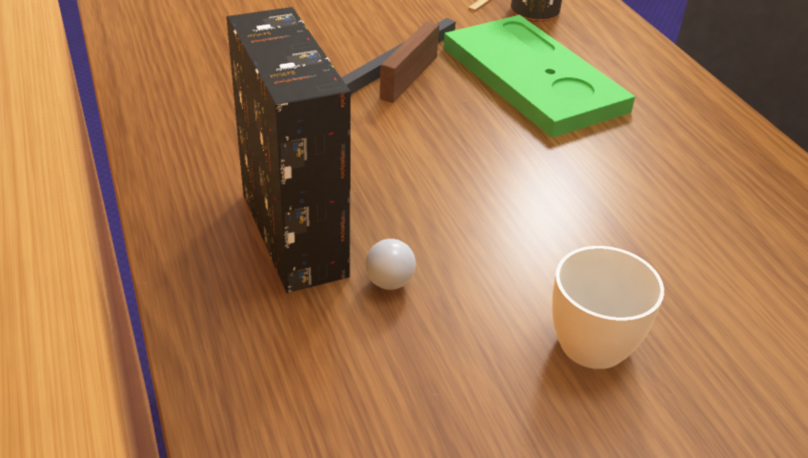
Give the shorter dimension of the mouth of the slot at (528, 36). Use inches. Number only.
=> 1
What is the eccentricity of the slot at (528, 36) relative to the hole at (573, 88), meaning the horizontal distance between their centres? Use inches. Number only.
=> 5
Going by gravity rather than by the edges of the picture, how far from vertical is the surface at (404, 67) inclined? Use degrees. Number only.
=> 1
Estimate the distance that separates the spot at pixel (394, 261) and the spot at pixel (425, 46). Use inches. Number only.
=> 15
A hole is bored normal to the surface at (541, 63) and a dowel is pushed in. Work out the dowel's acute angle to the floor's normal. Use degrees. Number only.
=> 0
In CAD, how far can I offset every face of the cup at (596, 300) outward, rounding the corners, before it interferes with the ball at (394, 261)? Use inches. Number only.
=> 5
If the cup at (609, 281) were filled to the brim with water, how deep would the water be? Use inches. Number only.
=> 3
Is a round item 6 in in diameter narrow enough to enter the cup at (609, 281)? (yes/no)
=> No
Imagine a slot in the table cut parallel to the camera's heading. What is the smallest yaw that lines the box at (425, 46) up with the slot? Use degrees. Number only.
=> 24
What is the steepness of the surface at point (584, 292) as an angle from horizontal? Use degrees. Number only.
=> 76
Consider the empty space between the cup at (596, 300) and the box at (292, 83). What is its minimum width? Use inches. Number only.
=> 7
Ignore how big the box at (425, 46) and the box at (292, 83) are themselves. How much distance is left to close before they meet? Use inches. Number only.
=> 7
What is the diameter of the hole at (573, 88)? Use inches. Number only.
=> 2
